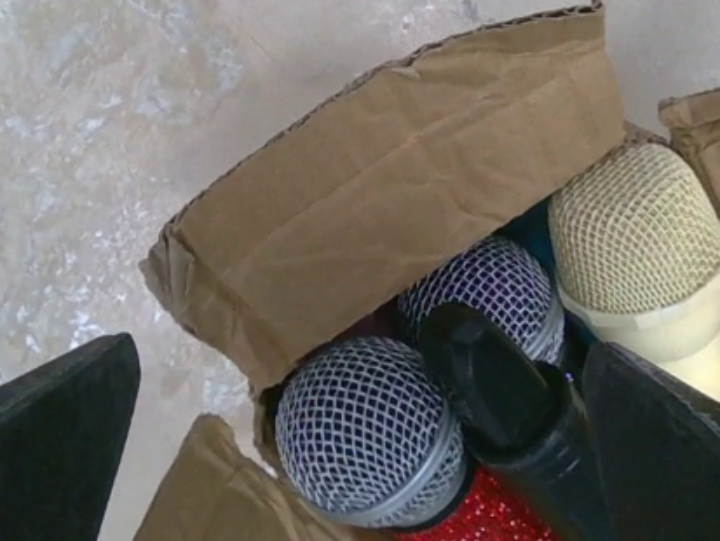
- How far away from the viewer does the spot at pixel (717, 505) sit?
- 9 centimeters.
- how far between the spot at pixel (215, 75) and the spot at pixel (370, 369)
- 17 centimeters.
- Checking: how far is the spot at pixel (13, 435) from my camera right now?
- 10 centimeters.
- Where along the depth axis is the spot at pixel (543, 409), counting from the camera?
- 18 centimeters.
